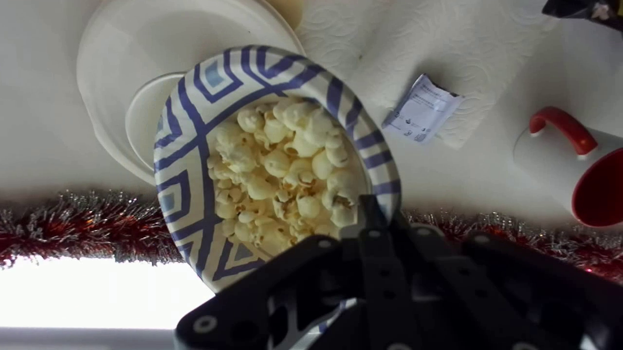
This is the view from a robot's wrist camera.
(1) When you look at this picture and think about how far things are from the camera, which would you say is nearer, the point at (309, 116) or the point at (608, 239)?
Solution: the point at (309, 116)
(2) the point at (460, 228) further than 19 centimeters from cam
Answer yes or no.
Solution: yes
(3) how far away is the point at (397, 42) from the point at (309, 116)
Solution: 22.5 centimeters
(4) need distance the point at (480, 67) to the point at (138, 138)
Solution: 33.8 centimeters
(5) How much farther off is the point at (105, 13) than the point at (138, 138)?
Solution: 4.2 centimeters
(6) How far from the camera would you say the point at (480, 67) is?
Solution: 37.7 centimeters
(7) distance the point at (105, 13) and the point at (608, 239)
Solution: 63.9 centimeters
